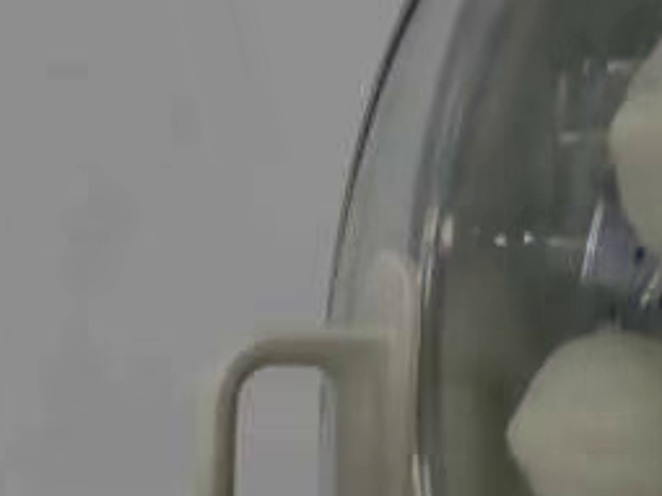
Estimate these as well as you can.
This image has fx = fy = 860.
Tell me if point [567, 409] is nearer to the camera than 50 cm. Reply YES or NO.
Answer: YES.
What is the distance between point [247, 50] and point [138, 79], measured point to point?
Answer: Just about 7 cm.
Checking: how far is point [237, 286] from my camera right now?
Answer: 51 cm from the camera.
